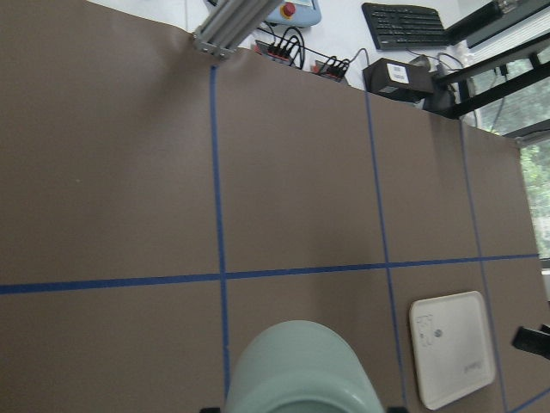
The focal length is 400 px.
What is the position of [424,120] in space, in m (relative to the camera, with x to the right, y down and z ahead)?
(0.385, -0.226, 1.025)

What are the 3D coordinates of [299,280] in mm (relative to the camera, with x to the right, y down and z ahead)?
(42, 124, 680)

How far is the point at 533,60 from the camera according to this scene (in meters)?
1.075

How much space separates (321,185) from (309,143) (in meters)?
0.084

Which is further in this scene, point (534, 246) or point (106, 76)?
point (534, 246)

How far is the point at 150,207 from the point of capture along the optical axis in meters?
0.553

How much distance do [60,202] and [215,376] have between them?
309mm

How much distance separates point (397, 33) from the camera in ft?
4.043

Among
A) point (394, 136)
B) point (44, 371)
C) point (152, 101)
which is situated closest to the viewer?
point (44, 371)

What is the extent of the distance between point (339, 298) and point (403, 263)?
210mm

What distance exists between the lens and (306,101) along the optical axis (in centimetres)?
78.0

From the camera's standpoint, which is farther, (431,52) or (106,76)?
(431,52)

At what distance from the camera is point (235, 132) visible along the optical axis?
0.666 m

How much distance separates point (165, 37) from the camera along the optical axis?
2.047ft

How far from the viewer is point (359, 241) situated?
787 mm

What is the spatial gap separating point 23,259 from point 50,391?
150 millimetres

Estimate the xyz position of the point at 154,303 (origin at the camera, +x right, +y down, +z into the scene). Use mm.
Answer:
(-160, 126, 529)

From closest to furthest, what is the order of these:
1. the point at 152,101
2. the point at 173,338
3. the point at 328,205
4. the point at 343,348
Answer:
the point at 343,348
the point at 173,338
the point at 152,101
the point at 328,205

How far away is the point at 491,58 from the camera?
1.038m

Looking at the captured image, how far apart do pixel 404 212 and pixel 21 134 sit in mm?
733

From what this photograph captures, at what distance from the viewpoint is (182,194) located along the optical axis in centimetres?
58.6

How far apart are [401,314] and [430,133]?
0.479m

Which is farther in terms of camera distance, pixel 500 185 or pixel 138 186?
pixel 500 185
